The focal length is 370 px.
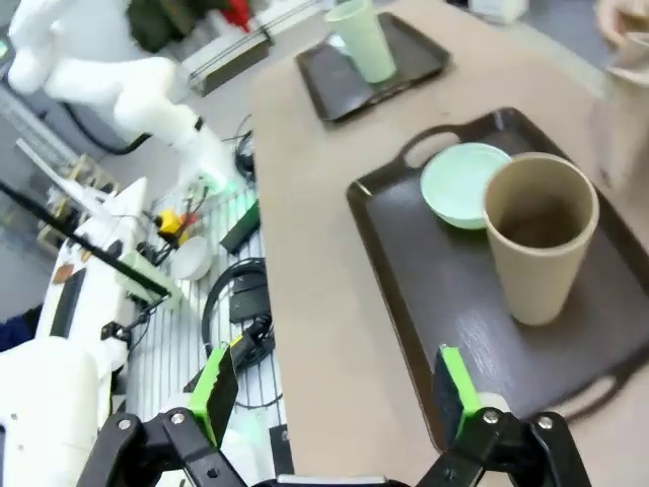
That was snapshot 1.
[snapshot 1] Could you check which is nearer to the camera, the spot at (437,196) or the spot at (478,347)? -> the spot at (478,347)
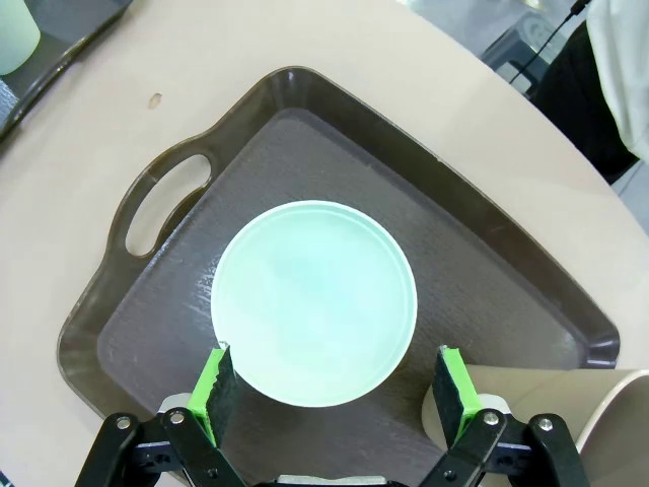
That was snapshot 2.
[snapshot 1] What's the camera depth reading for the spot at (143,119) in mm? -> 728 mm
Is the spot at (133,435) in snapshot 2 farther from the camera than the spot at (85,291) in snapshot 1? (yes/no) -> no
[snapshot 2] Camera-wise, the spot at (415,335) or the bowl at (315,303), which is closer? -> the bowl at (315,303)
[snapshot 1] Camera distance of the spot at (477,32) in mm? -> 632 mm
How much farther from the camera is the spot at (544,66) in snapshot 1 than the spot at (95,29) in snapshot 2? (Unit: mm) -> 259 mm
